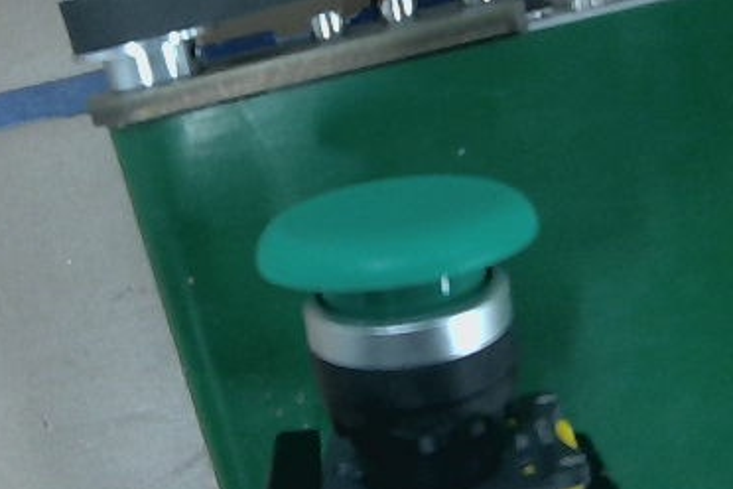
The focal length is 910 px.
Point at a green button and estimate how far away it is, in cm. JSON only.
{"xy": [408, 233], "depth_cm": 12.7}
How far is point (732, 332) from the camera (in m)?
0.183
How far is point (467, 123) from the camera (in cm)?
16.8
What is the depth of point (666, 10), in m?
0.166
